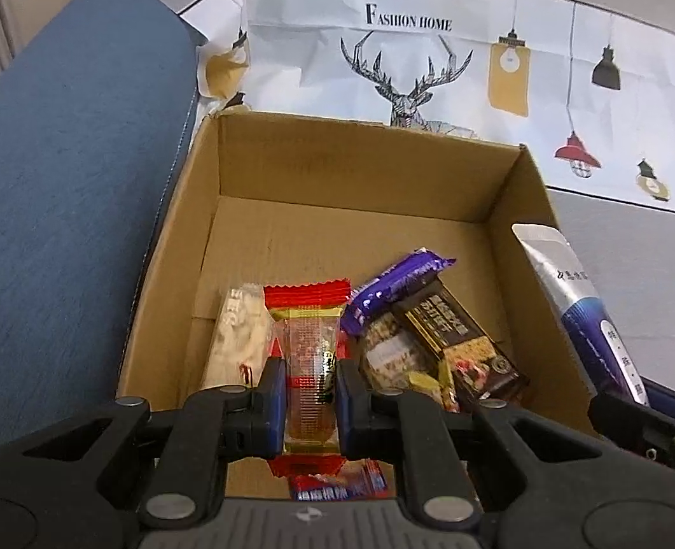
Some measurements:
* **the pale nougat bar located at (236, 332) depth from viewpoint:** 327 mm
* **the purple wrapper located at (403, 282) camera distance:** 363 mm
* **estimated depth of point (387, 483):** 299 mm
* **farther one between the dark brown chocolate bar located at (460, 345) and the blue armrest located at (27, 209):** the dark brown chocolate bar
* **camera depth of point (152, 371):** 265 mm
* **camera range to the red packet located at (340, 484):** 290 mm
